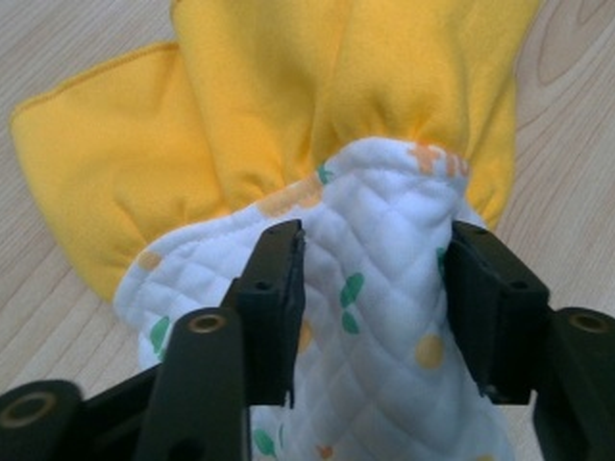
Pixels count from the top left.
Which is at less depth: point [375, 218] or point [202, 73]? Answer in a sentence.
=> Point [375, 218] is in front.
Depth reading at point [187, 173]? Answer in a sentence.
=> I'd say 0.148m.
Pick the nearer of point [410, 425] and point [542, 135]. Answer in a sentence.
=> Pretty sure it's point [410, 425].
Depth estimate for point [122, 321], please. Answer in a sentence.
=> The camera is 0.160m from point [122, 321].
How far off is point [527, 227] from whoever took this picture? Tell me briefly.
=> Estimated at 0.164m.
Can you estimate how far point [202, 73] is from point [187, 173]? Tell me briefly.
=> approx 0.034m
